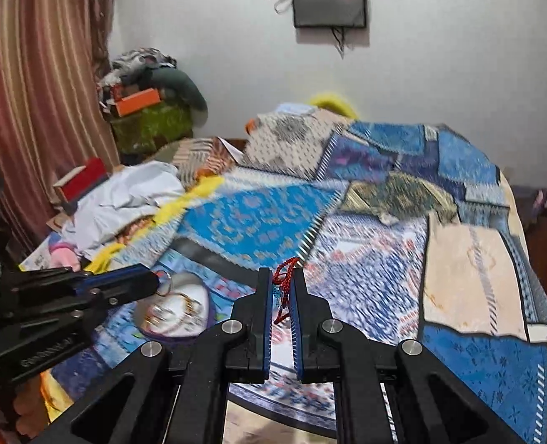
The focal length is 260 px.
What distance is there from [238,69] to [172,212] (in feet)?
4.242

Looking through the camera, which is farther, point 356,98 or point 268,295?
point 356,98

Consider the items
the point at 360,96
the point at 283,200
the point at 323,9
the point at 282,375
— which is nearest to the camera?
the point at 282,375

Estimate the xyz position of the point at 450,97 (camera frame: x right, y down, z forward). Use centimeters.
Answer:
(98.7, -68.3, 106.1)

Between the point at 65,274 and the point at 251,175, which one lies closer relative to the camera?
the point at 65,274

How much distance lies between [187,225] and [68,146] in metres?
1.637

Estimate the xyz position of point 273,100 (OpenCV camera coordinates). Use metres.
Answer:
(-0.003, -0.758, 1.489)

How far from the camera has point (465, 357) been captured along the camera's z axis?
0.170 meters

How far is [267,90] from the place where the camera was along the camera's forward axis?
1459 mm

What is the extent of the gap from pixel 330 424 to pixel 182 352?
0.472 feet

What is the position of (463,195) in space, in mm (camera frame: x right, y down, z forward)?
(455, -60, 490)

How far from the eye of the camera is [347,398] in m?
0.050

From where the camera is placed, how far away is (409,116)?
1.239 meters

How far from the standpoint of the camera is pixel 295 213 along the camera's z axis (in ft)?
1.406

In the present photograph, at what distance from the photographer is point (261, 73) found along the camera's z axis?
1396mm

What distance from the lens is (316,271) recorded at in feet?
1.077

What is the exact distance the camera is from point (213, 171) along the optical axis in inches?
40.49

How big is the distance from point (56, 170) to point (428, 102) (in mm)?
2358

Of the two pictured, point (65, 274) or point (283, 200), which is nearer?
point (65, 274)

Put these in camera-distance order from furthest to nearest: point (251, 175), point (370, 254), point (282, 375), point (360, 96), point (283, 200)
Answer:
point (360, 96), point (251, 175), point (283, 200), point (370, 254), point (282, 375)

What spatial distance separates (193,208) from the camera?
435 mm

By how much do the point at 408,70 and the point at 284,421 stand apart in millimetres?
1520

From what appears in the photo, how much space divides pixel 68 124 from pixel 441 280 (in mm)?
2019
